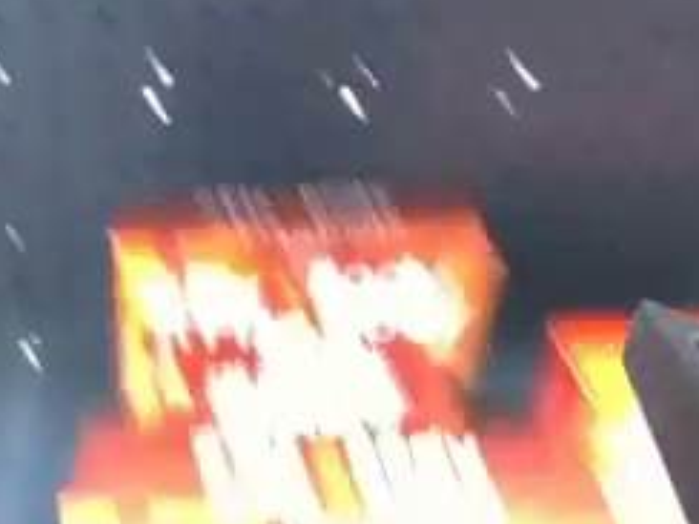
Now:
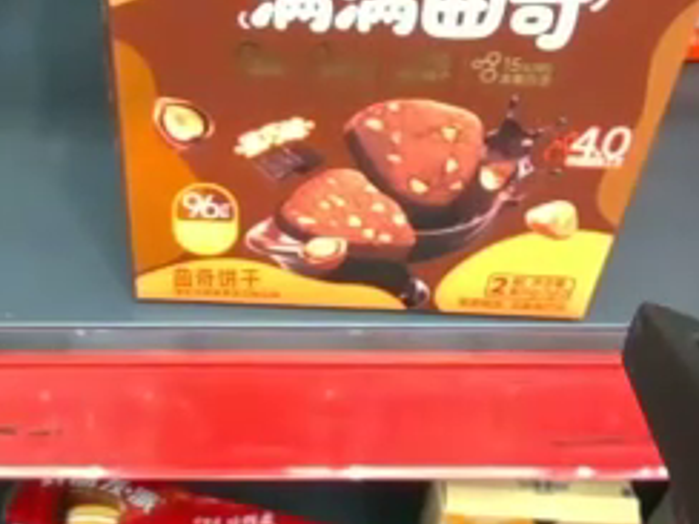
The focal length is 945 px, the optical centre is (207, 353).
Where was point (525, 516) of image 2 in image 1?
out of view
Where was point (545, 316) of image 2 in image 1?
out of view
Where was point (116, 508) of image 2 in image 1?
out of view
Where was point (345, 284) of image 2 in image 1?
out of view
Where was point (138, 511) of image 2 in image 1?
out of view
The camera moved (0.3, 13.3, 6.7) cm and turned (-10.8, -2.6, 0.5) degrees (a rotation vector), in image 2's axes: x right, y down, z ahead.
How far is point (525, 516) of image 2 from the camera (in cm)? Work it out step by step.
Same point in image 1: out of view, so can't triangulate
Depth by eye ≈ 53.8 cm
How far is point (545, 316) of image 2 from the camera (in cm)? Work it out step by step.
Same point in image 1: out of view, so can't triangulate
Depth by eye ≈ 27.6 cm
